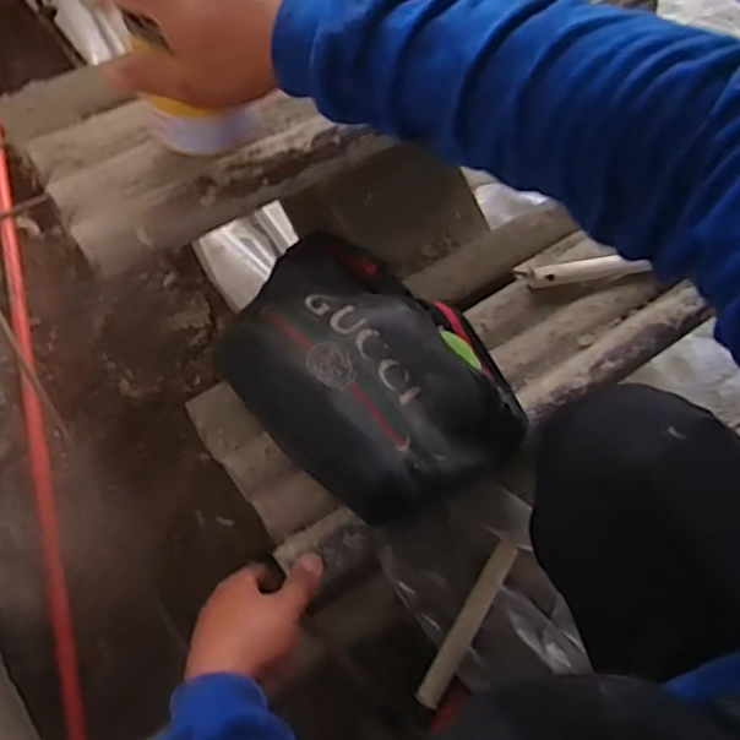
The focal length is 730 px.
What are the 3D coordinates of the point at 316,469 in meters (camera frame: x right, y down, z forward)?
(-0.044, 0.083, 0.606)

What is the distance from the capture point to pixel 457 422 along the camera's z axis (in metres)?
0.602

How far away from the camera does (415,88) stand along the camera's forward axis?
15.78 inches

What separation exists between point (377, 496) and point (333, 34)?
1.140ft

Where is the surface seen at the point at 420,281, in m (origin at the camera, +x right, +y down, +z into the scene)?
(0.052, -0.091, 0.743)

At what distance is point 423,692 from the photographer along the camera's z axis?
0.774 m

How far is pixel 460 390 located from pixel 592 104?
0.304 meters

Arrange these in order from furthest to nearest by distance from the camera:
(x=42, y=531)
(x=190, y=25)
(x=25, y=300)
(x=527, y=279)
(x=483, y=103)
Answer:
(x=25, y=300), (x=42, y=531), (x=527, y=279), (x=190, y=25), (x=483, y=103)

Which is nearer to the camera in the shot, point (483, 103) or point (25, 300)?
point (483, 103)

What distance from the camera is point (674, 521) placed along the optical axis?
20.39 inches

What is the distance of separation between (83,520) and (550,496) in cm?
60.8

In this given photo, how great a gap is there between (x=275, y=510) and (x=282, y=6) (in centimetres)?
39.1

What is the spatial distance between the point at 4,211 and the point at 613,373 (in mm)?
922

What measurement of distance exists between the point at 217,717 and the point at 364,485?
0.208 metres

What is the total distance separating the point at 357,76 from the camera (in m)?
0.399

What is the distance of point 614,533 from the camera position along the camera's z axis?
1.806ft

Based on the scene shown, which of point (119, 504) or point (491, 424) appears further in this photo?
point (119, 504)

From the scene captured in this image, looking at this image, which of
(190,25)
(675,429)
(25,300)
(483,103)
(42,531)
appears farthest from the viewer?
(25,300)

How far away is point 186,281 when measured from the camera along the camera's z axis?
100.1 centimetres

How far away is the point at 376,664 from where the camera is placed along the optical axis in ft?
2.518

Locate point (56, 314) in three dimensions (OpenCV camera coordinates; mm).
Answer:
(-456, -81, 1058)

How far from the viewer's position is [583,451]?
0.562 meters

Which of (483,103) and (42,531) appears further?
(42,531)
